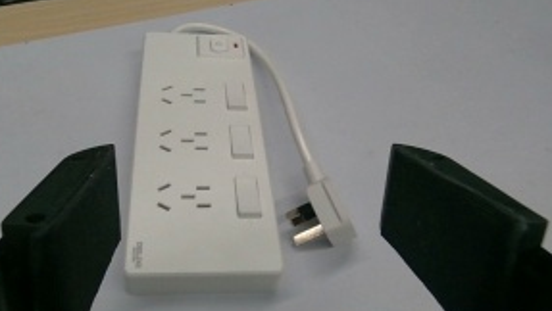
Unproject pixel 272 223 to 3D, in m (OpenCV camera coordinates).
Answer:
(-0.003, 0.039, 0.241)

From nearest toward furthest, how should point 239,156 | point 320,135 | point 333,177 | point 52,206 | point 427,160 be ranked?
point 52,206
point 427,160
point 239,156
point 333,177
point 320,135

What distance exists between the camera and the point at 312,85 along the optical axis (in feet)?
1.198

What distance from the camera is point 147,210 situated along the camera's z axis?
0.755 feet

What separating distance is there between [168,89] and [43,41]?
147mm

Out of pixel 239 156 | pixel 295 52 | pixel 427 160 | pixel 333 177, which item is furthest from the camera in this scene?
pixel 295 52

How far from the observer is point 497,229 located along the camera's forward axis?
7.9 cm

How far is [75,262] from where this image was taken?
7.4 centimetres

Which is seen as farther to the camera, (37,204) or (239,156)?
(239,156)

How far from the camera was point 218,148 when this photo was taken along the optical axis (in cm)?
27.0

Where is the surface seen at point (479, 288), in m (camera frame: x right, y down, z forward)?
(0.038, 0.025, 0.082)

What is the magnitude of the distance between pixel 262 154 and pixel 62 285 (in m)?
0.209

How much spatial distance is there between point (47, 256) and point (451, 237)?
0.077 m

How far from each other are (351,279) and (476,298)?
17.8 cm

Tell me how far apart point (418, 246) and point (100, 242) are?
0.233 feet

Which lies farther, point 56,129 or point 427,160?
point 56,129

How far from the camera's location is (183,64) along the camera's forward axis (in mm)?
317

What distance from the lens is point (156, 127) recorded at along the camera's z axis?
270mm

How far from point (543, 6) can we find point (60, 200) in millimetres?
605

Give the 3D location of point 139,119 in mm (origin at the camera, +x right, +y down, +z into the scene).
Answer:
(-92, -24, 272)

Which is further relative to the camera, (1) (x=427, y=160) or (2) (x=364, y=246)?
(2) (x=364, y=246)

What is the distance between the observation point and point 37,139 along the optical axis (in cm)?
27.8

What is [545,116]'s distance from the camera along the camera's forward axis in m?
0.394
